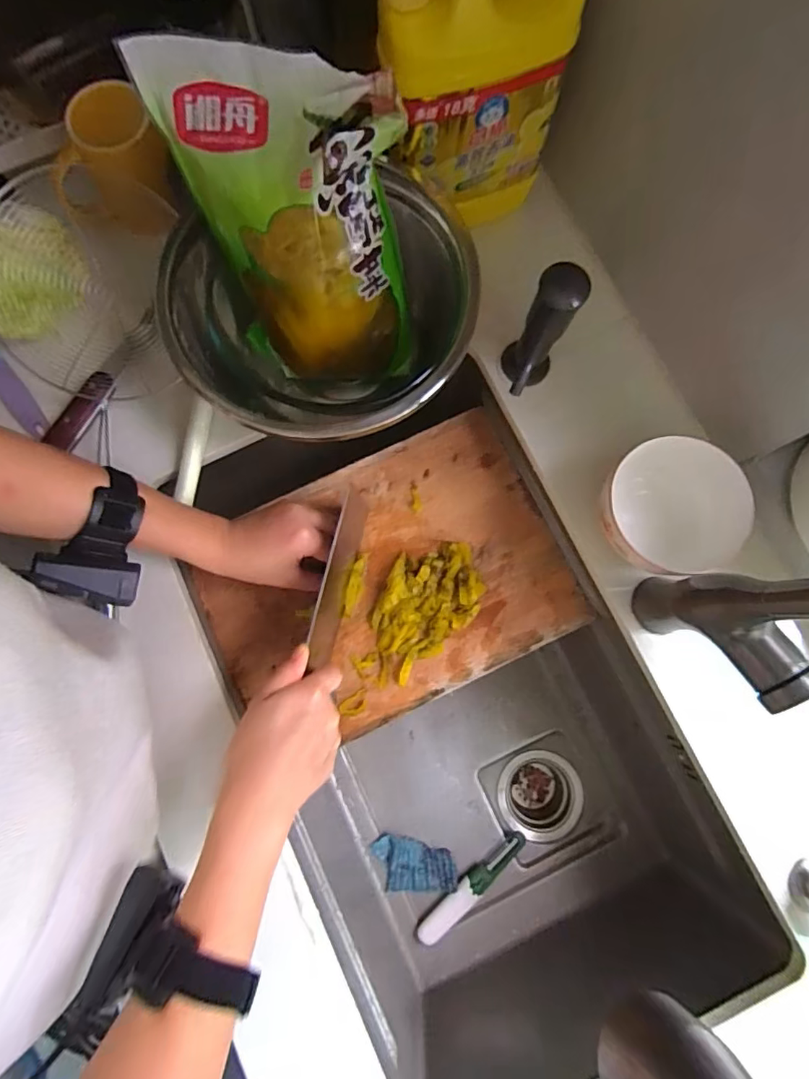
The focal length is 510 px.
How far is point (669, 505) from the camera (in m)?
0.41
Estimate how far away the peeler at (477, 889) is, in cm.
60.1
